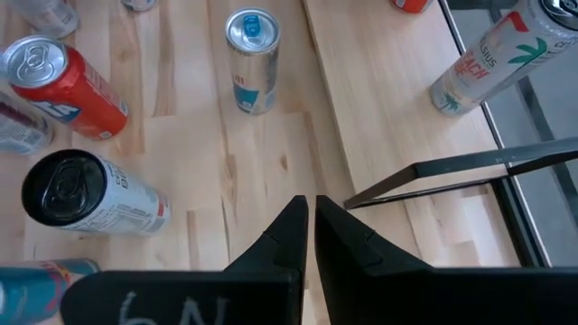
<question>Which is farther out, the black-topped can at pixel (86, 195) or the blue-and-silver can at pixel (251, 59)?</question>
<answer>blue-and-silver can</answer>
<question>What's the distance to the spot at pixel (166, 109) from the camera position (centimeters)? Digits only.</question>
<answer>38.5</answer>
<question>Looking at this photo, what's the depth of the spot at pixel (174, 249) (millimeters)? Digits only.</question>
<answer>337</answer>
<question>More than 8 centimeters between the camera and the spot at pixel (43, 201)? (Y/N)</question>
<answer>Y</answer>
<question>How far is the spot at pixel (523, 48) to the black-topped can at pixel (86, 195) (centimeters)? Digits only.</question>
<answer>36.5</answer>
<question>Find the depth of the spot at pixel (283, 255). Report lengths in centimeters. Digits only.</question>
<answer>6.3</answer>
